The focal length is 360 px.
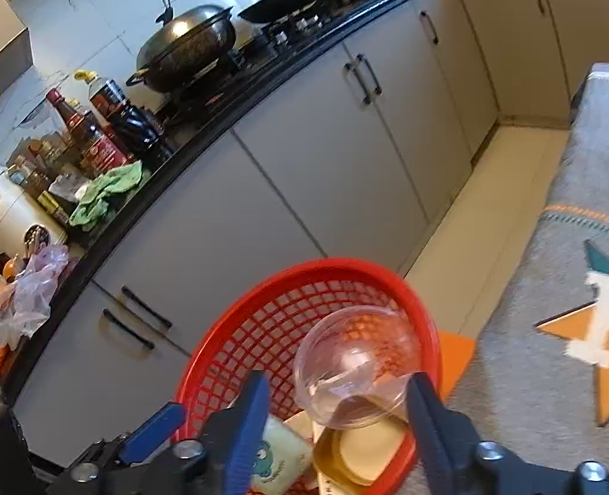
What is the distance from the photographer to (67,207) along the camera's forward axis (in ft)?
2.300

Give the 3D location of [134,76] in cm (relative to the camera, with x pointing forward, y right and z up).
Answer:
(76.9, -43.5, 44.1)

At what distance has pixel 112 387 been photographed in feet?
1.990

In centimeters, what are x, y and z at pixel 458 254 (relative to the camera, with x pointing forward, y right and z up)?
(112.2, 50.8, -1.6)

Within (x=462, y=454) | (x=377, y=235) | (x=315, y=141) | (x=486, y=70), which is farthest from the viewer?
(x=486, y=70)

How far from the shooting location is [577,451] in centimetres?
10.5

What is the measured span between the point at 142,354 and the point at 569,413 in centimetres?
70.2

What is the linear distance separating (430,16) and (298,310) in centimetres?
118.2

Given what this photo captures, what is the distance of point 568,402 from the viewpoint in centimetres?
12.2

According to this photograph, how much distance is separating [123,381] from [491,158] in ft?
4.904

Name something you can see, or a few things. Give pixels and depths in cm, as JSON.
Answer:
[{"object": "floor", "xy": [485, 208], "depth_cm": 119.0}]

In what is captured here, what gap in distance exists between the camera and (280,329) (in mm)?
314

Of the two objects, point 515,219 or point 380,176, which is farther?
point 515,219

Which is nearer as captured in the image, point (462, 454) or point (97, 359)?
point (462, 454)

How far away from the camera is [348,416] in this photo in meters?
0.202

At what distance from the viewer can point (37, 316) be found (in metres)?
0.484

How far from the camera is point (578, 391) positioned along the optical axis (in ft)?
0.402

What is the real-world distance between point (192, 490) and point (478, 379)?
14.5 centimetres
